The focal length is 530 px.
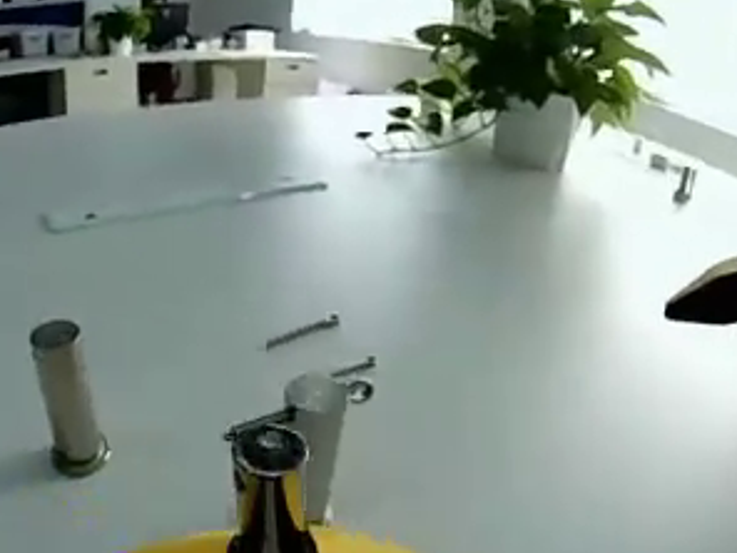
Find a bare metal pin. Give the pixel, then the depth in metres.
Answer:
(70,394), 0.166 metres

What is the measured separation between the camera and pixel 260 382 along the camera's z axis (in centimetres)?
25.8

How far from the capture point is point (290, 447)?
9.4cm

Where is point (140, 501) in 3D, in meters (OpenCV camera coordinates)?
(-0.085, 0.088, 0.177)

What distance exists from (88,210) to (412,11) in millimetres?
3248

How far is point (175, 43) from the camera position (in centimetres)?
328.4

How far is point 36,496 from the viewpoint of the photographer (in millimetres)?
164

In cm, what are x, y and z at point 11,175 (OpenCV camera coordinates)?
(-41.3, -12.7, 51.0)

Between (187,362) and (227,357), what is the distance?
0.02 meters

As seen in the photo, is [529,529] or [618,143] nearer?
[529,529]

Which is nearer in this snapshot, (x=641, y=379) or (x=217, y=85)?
(x=641, y=379)

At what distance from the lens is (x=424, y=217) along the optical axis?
0.52 meters

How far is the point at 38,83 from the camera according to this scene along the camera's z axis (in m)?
2.86

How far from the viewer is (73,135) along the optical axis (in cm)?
70.4

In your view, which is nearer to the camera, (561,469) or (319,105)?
(561,469)

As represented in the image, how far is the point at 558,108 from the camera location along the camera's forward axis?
0.73 meters

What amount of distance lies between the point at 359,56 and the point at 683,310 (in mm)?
3674

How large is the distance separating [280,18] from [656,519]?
15.141 ft
